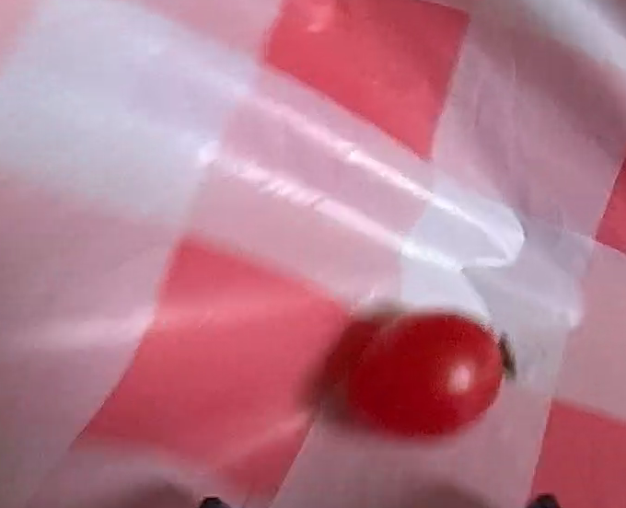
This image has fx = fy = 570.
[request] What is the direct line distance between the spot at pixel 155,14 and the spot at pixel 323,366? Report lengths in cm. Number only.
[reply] 10
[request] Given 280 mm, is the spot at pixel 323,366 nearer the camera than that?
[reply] yes
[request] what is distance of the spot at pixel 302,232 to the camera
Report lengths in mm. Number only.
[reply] 134
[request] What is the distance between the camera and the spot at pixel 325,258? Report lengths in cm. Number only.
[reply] 13
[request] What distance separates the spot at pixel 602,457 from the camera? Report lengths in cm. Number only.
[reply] 13
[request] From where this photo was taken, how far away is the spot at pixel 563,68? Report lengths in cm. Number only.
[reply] 15
